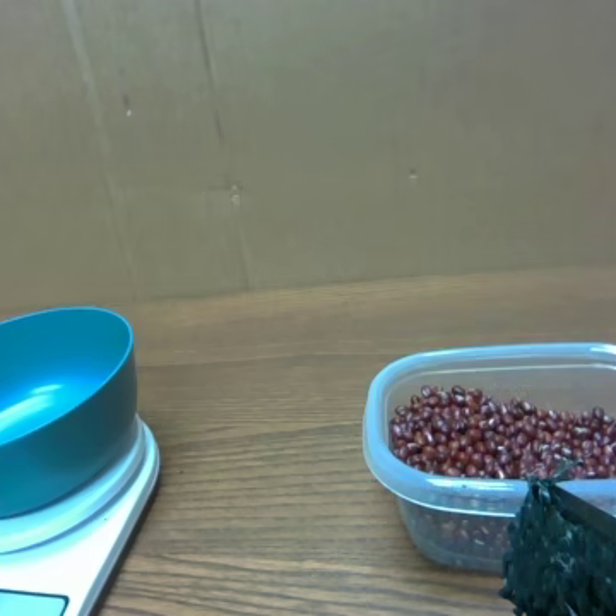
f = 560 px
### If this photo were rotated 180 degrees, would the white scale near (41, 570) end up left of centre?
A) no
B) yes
A)

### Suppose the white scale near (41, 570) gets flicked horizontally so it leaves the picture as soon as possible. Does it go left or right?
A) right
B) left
B)

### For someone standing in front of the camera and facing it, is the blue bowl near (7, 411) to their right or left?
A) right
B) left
A)

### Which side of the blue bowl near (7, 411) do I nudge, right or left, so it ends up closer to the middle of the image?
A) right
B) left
B)

